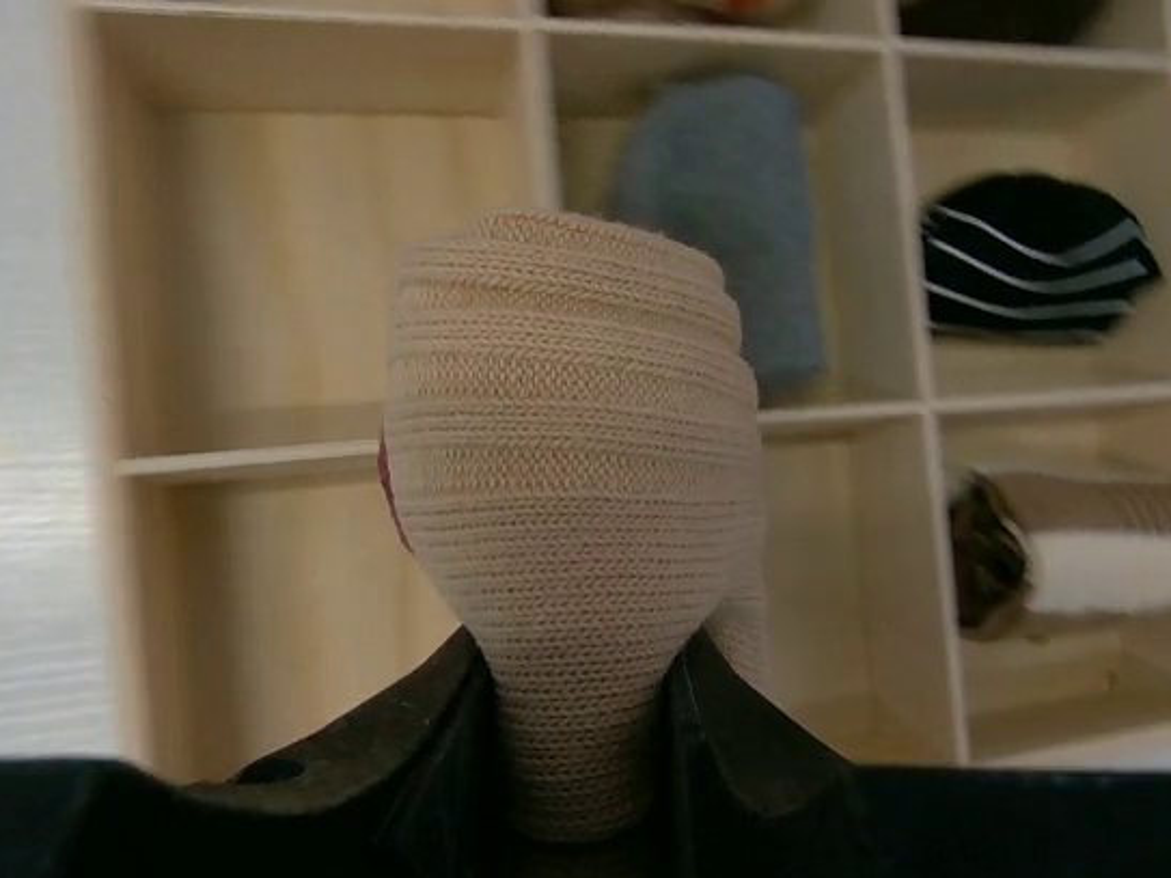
### Estimate the beige ribbed fabric sock at x=574, y=436's real width, not how big it looks in the image. (Unit: meters)
Around 0.05 m across.

### Quick question, how long is the beige ribbed fabric sock at x=574, y=436 (meters)?
I'd put the beige ribbed fabric sock at x=574, y=436 at 0.08 m.

### Estimate depth: the beige ribbed fabric sock at x=574, y=436. (Unit: meters)
Approximately 0.10 m.

